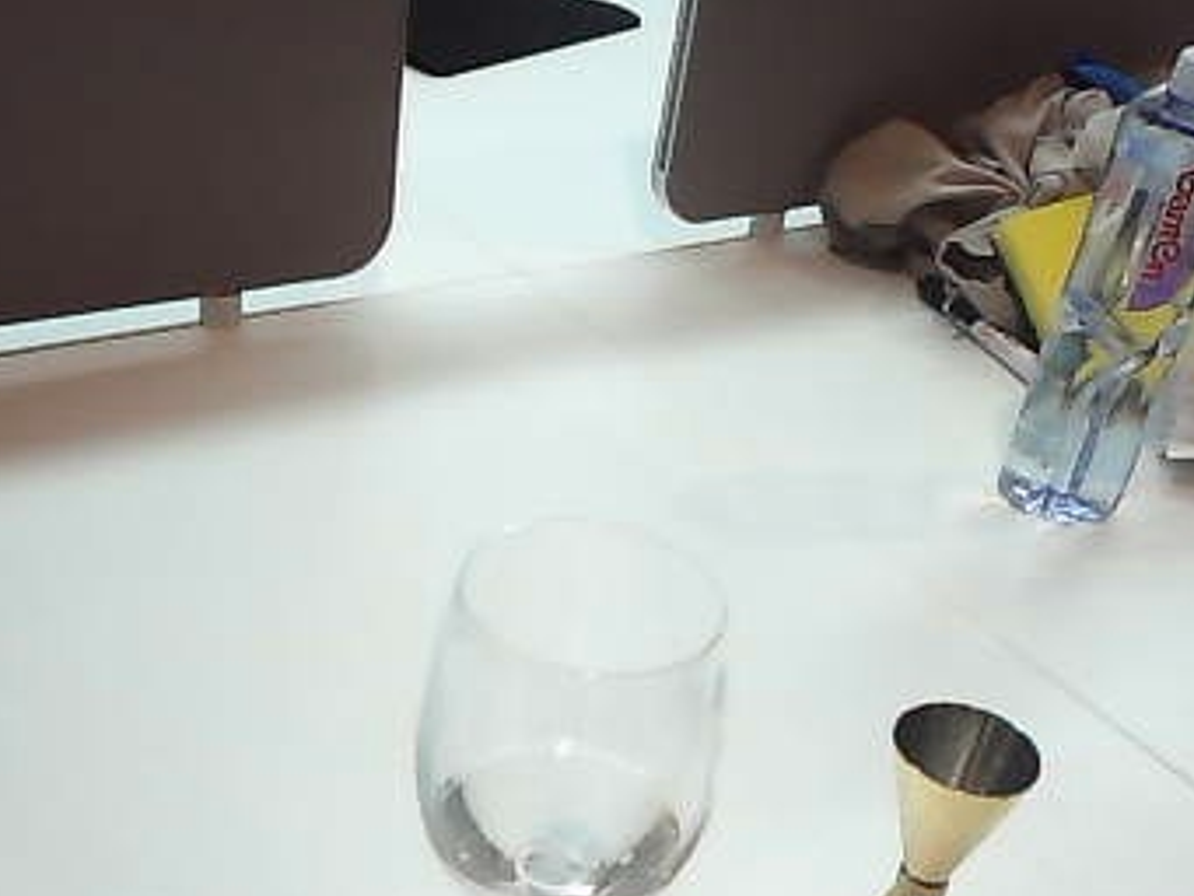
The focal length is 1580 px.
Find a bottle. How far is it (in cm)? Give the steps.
Position in the image: (1174, 183)
Endpoints: (1071, 263), (1187, 303)
Size in pixels = √((1187 - 1071)² + (303 - 263)²) = 123 px
Physical size ≈ 5.7 cm
Depth = focal length · physical size / size in pixels = 1580 · 5.7 / 123 = 73.2 cm
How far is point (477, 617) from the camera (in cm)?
35.8
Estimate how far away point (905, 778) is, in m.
0.461
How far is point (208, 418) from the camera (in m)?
0.816
